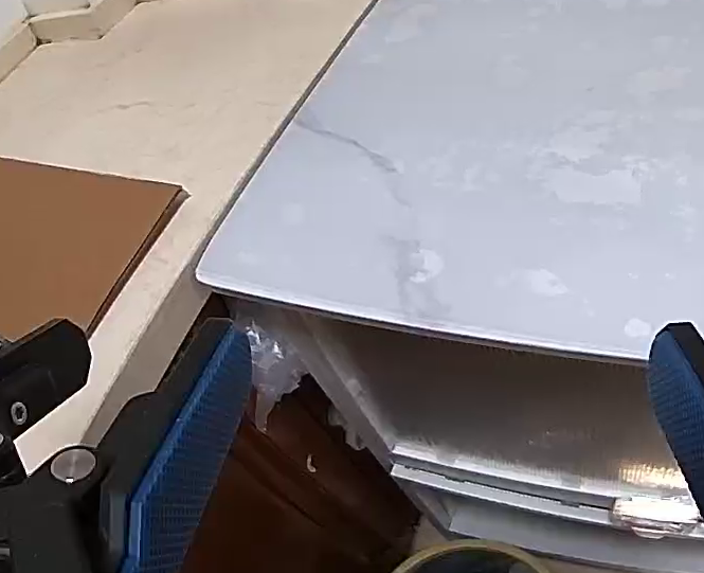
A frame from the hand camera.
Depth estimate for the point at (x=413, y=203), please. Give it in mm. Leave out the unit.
446

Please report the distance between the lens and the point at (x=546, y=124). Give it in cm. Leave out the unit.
45.1

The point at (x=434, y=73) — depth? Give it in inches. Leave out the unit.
20.5

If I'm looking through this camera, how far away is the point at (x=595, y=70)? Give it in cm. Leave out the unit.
46.9

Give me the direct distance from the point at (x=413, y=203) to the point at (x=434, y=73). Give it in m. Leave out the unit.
0.143

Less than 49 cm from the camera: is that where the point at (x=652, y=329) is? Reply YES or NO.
YES.

